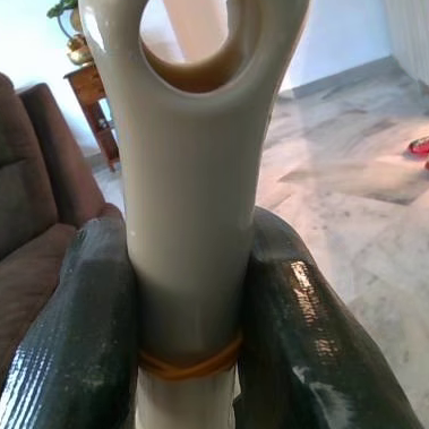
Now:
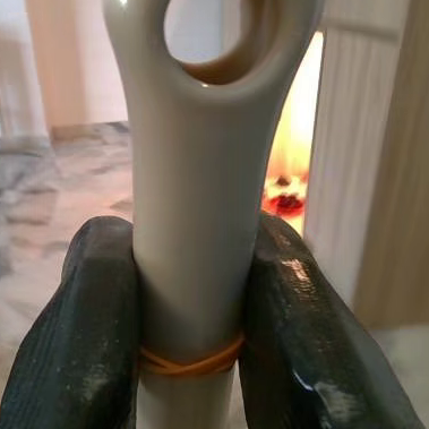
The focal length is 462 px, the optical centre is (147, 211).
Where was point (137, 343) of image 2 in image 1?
on the gripper
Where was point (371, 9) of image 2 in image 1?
out of view
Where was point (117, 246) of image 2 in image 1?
on the gripper
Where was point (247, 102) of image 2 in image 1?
on the gripper
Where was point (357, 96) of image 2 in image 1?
out of view
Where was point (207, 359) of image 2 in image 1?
on the gripper
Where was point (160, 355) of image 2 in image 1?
on the gripper
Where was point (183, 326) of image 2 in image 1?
on the gripper
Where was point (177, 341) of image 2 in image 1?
on the gripper
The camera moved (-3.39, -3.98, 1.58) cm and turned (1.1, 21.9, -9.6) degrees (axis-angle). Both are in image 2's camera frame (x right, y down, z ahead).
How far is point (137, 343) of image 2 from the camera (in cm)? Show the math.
In image 1: it moves with the camera, so can't triangulate
Depth ≈ 6.7 cm
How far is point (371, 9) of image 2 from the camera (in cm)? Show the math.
In image 1: out of view, so can't triangulate
Depth ≈ 103.6 cm
